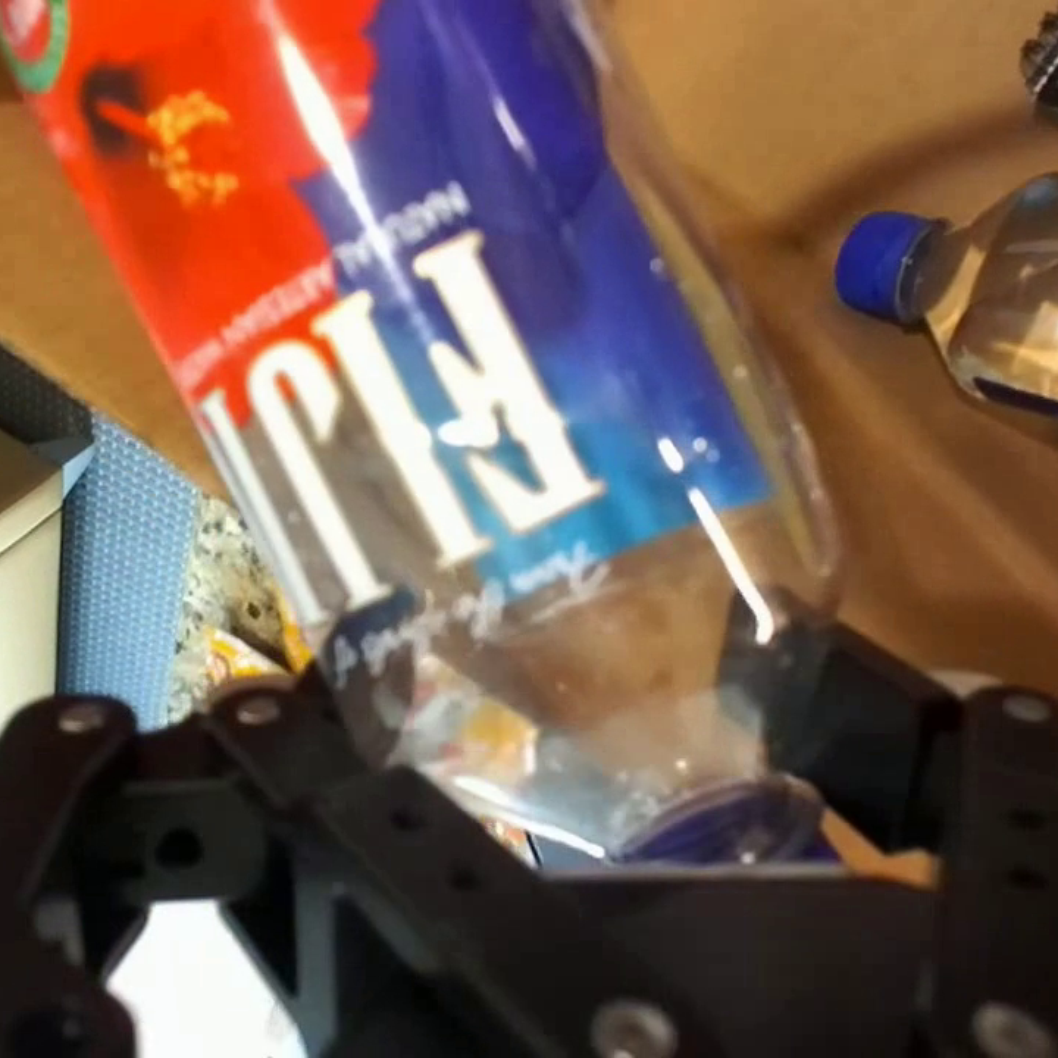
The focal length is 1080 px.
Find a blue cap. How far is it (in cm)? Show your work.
Location: (886, 237)
Endpoints: (870, 314), (896, 211)
Apparent size = √((896 − 870)² + (314 − 211)²) = 106 px
Real size ≈ 3.1 cm
Depth = focal length × real size / apparent size = 1080 × 3.1 / 106 = 31.6 cm
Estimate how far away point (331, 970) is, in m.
0.100
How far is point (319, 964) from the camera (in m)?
0.102
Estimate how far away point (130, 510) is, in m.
2.203
